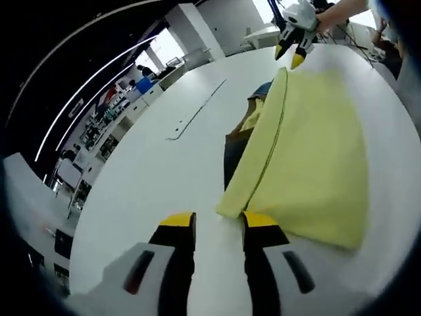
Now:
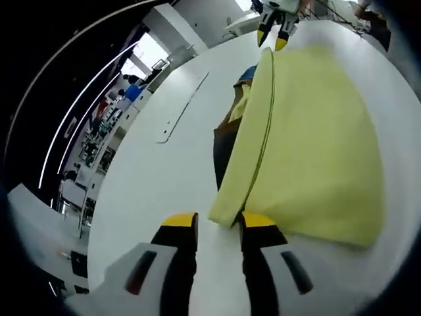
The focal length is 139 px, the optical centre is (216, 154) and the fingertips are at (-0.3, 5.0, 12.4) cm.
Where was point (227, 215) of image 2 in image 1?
[232, 212]
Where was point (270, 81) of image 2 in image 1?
[281, 101]
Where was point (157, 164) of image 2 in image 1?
[165, 159]
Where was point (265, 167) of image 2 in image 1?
[269, 175]
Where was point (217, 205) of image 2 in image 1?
[223, 202]
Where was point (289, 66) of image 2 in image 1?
[301, 89]
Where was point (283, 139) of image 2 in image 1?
[288, 153]
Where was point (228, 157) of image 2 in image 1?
[237, 161]
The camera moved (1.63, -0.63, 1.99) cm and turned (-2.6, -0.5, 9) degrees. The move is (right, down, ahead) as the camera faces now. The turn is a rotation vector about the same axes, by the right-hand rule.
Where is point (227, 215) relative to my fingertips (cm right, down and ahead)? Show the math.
In image 1: (232, 212)
Lens distortion: small
Without the rotation = (232, 212) rotated by (2.6, 0.5, -9) degrees = (241, 202)
Disparity in x = 241 - 227 = 14 px
Pixels from centre = 241 - 216 = 25 px
Depth = (focal length · move right - pixels from centre · move ahead) / disparity = (139 · 1.63 - 25 · 1.99) / 14 = (226.57 - 49.75) / 14 = 176.82 / 14 = 12.6 cm
Right of the camera ≈ 1.1 cm
Down from the camera ≈ 6.0 cm
Offset = (right, down, depth) - fingertips = (1.1, 6.0, 12.6) - (-0.3, 5.0, 12.4) = (1.4, 1.0, 0.2) cm
Between the fingers? yes
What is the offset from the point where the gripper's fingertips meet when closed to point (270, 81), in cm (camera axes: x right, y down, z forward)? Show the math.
In image 1: (281, 101)
Lens distortion: too large to triangulate
Depth by eye ≈ 20.5 cm
Right of the camera ≈ 9.2 cm
Down from the camera ≈ -12.6 cm
Offset = (right, down, depth) - fingertips = (9.2, -12.6, 20.5) - (-0.3, 5.0, 12.4) = (9.5, -17.6, 8.1) cm
Between the fingers? no
